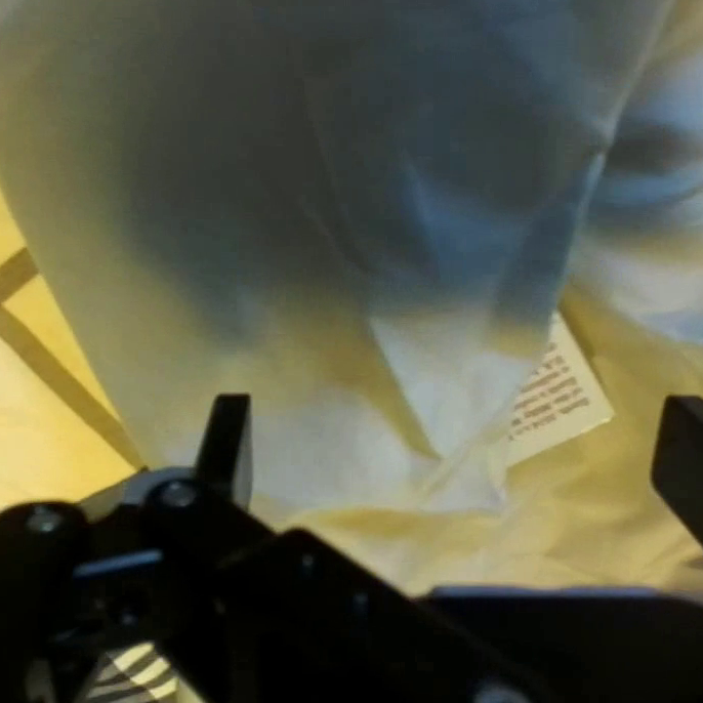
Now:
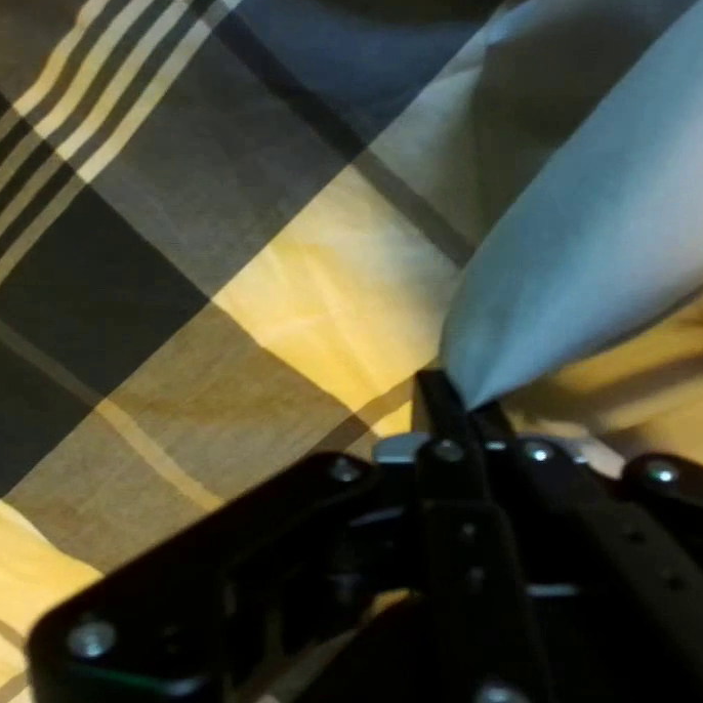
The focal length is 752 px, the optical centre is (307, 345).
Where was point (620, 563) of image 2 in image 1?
on the gripper
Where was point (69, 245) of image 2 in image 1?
out of view
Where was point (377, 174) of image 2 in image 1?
out of view
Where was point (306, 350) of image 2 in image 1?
out of view
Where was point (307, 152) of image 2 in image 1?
out of view
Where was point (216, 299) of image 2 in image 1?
out of view
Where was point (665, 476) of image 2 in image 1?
on the gripper
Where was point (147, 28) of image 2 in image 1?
out of view
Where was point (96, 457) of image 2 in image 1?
out of view
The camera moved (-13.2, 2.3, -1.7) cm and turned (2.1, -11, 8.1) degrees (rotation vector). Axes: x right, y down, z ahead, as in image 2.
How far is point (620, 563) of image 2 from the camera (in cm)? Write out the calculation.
In image 1: it moves with the camera, so can't triangulate
Depth ≈ 9.2 cm
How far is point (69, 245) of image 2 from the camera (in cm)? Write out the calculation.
In image 1: out of view, so can't triangulate
Depth ≈ 28.6 cm
